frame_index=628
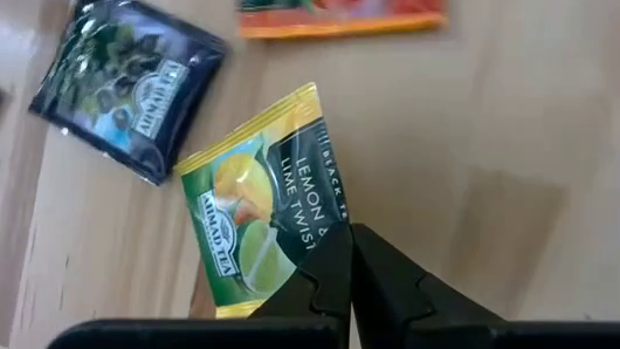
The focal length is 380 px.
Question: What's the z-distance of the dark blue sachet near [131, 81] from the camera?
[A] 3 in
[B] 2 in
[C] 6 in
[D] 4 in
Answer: [C]

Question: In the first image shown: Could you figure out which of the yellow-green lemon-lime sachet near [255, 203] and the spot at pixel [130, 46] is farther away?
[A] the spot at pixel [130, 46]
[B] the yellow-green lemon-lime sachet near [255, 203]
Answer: [A]

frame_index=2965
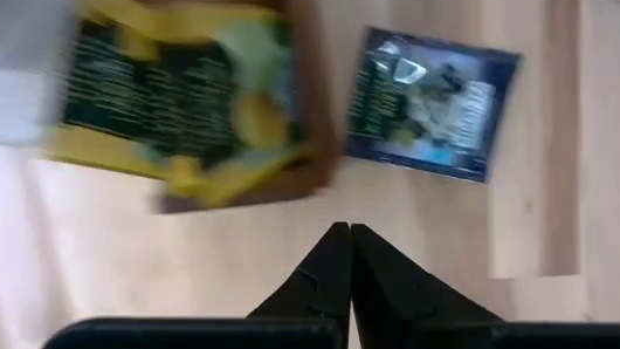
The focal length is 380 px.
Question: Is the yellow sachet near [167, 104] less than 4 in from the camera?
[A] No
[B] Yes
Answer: [A]

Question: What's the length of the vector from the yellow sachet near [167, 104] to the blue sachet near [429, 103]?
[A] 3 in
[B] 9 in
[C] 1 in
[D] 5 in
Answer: [D]

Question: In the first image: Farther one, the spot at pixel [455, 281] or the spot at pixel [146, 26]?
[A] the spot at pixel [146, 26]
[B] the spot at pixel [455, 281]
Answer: [A]

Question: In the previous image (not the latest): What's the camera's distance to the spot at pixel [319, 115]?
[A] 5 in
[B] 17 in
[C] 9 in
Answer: [A]

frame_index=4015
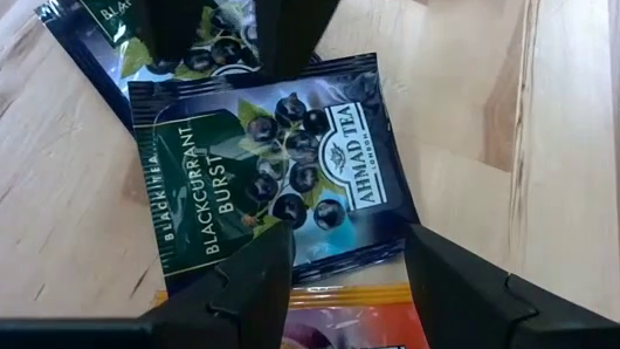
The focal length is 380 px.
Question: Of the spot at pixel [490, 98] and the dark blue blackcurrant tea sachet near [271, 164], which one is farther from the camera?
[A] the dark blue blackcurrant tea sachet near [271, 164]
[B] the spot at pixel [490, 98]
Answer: [B]

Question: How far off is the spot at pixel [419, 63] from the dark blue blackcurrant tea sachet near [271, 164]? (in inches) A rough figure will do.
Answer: 3 in.

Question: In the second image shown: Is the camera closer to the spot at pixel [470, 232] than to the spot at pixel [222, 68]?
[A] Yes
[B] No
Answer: [B]

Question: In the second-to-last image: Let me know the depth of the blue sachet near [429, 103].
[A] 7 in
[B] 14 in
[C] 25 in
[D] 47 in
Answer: [A]

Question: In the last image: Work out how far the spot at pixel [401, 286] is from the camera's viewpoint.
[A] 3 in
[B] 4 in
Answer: [B]

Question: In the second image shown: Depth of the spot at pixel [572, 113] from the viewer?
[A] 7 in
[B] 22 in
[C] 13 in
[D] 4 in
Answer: [A]

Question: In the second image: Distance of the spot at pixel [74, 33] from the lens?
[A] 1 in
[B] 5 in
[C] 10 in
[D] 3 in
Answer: [B]

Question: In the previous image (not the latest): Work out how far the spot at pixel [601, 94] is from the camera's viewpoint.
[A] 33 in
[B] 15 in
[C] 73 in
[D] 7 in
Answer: [D]

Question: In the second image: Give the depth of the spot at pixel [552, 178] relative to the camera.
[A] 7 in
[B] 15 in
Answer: [A]

